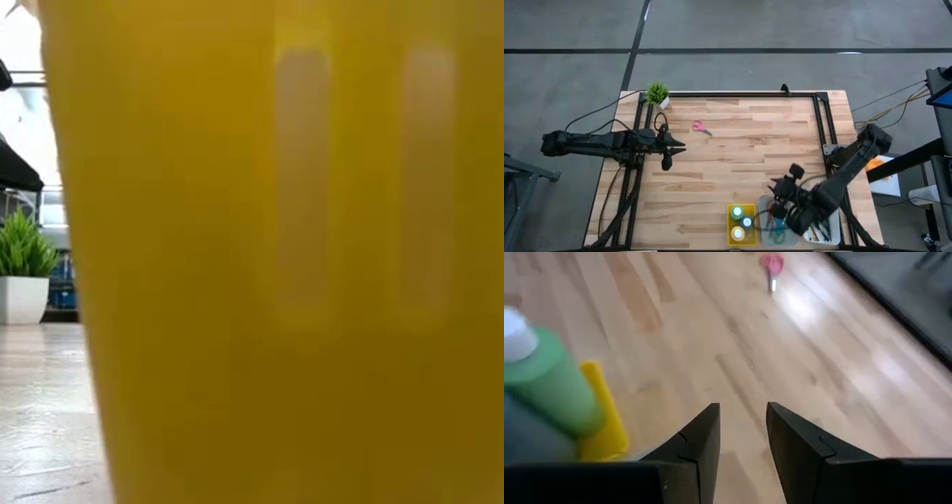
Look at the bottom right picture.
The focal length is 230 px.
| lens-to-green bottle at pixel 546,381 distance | 6.1 inches |
